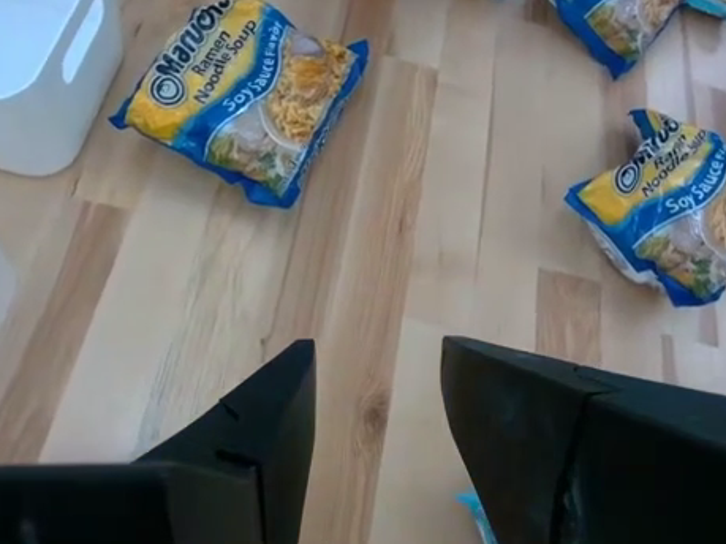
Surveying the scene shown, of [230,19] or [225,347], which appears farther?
[230,19]

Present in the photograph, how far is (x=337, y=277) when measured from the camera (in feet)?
1.052

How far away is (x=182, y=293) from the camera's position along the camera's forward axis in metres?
0.294

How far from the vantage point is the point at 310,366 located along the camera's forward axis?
0.095m

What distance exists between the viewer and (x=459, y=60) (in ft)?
1.367

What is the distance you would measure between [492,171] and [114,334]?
0.910ft

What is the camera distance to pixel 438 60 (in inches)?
16.21

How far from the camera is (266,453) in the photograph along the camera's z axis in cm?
6.5

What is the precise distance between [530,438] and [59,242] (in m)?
0.301

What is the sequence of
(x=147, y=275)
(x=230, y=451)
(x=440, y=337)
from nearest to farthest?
1. (x=230, y=451)
2. (x=147, y=275)
3. (x=440, y=337)

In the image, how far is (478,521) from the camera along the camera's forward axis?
0.280m

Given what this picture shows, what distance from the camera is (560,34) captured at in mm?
456

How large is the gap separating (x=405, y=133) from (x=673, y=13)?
32.3cm

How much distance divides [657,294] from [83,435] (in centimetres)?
37.5

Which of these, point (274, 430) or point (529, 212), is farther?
point (529, 212)

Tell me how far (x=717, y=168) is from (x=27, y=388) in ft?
1.492

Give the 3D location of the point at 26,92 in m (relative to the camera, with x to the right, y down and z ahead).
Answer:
(-0.162, -0.086, 0.235)

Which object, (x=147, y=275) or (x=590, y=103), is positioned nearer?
(x=147, y=275)

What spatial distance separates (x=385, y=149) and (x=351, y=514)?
0.778 feet

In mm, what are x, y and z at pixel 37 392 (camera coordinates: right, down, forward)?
(-171, 63, 256)

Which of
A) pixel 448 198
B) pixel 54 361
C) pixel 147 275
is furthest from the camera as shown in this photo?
pixel 448 198

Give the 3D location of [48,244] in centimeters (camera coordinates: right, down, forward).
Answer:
(-18.5, -1.6, 28.8)

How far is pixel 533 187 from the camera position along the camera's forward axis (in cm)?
38.4
